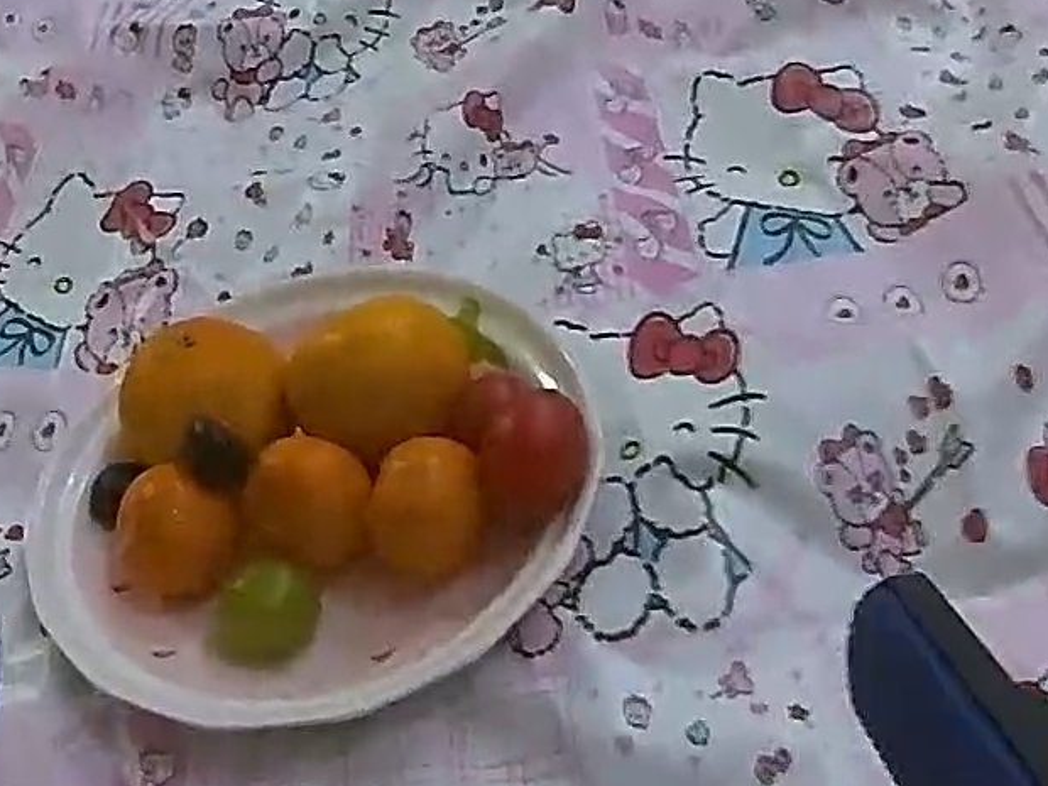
<question>Is the red tomato at <533, 452> on the right-hand or left-hand side of the pink cartoon-print cloth at <1013, 178> in this picture?</question>
<answer>Left.</answer>
<question>If the robot picked up the white plate at <440, 627>, would it need to carry it left or right to reach the pink cartoon-print cloth at <1013, 178>?</question>
<answer>Right.</answer>
<question>Horizontal direction for moving the green grape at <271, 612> to the pink cartoon-print cloth at <1013, 178>? (left/right)</question>
<answer>Right.</answer>
<question>Which way, up or down in the image, would the white plate at <440, 627> have to slide to end up at the red tomato at <533, 452>?</question>
<answer>Up.</answer>
<question>Does the width of the green grape fall short of 8 cm? True or false?</question>
<answer>True.</answer>
<question>Is the measured width of the red tomato at <533, 452> below 9 cm? True or false?</question>
<answer>True.</answer>
<question>Taking the pink cartoon-print cloth at <1013, 178> as the starting point, is the green grape up or down in the frame?</question>
<answer>Down.</answer>
